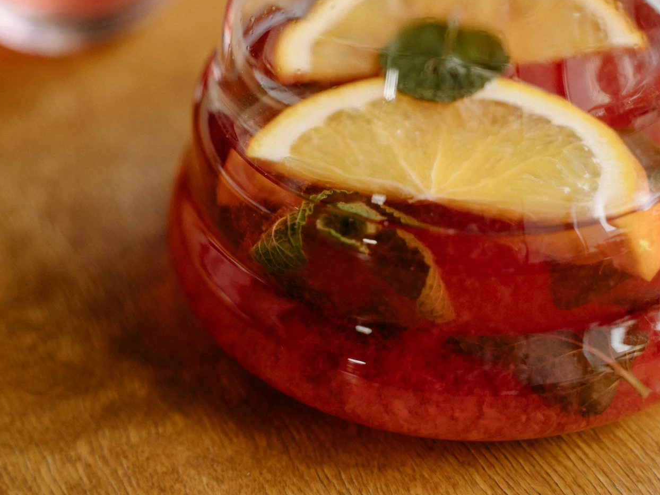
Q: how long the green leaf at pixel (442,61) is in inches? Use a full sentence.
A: The length of the green leaf at pixel (442,61) is about 1.0 in.
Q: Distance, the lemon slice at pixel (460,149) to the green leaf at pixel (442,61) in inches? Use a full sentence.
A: Measured point to point, the lemon slice at pixel (460,149) and the green leaf at pixel (442,61) are 0.7 in apart.
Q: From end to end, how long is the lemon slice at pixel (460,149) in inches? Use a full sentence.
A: The maximum extent of the lemon slice at pixel (460,149) is roughly 2.8 in.
